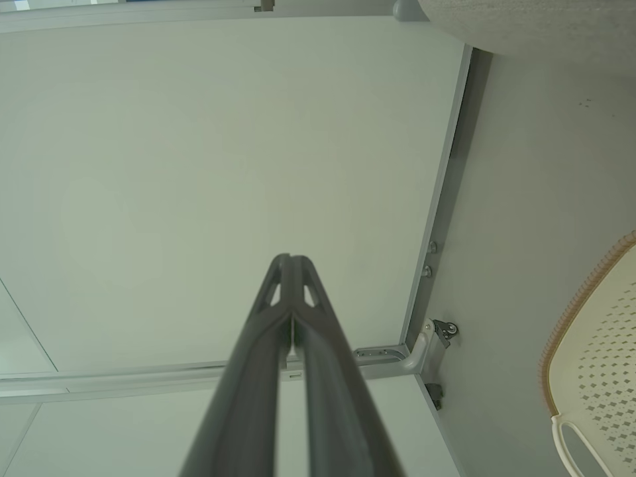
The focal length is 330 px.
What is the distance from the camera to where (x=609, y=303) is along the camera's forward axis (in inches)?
15.89

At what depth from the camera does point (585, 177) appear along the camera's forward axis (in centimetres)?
56.7

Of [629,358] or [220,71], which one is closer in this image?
[629,358]

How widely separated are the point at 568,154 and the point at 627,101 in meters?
0.116

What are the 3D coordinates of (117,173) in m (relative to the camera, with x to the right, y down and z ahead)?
(-0.461, -0.153, 0.715)

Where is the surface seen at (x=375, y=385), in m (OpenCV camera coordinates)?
(0.183, 0.460, 1.013)

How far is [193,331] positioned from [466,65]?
3.314ft

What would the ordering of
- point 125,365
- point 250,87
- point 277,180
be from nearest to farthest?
point 250,87
point 277,180
point 125,365

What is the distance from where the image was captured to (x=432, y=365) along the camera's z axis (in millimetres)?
1121

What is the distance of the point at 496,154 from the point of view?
771mm

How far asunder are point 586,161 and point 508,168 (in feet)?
0.583

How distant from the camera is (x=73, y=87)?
0.616 meters

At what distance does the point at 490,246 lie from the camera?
2.650ft

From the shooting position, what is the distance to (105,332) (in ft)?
3.127

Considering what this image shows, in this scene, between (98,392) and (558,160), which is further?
(98,392)

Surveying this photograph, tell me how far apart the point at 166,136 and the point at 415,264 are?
29.59 inches

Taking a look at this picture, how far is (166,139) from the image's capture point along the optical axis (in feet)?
2.311

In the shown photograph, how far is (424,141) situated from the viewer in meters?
0.804

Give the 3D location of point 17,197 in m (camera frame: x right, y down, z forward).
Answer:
(-0.710, -0.102, 0.692)

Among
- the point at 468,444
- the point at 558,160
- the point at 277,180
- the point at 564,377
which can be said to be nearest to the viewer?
the point at 564,377

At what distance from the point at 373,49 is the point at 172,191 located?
0.536m

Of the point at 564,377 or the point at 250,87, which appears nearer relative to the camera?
the point at 564,377

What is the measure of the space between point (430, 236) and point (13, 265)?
119.9 cm
